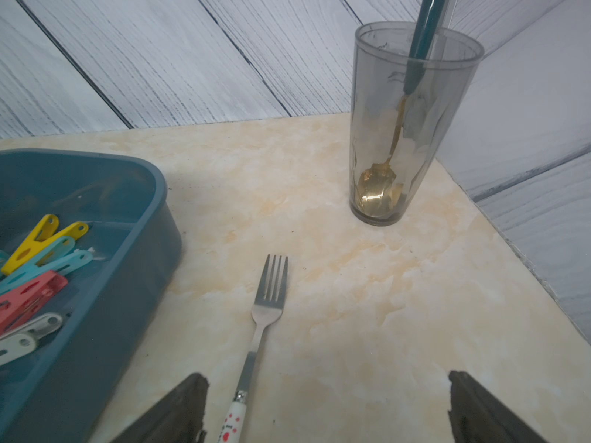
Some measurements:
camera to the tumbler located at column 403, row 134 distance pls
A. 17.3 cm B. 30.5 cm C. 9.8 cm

A. 17.3 cm

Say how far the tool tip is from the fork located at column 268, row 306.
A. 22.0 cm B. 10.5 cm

B. 10.5 cm

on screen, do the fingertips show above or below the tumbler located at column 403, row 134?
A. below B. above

A. below

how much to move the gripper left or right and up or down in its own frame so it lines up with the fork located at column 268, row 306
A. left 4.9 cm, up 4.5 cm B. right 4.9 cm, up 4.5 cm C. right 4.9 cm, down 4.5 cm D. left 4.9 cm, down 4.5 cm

D. left 4.9 cm, down 4.5 cm

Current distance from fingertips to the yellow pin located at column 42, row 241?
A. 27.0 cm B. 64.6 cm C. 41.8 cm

A. 27.0 cm

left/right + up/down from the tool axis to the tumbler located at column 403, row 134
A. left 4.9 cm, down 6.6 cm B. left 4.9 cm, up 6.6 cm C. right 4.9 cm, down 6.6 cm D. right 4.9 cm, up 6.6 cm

D. right 4.9 cm, up 6.6 cm

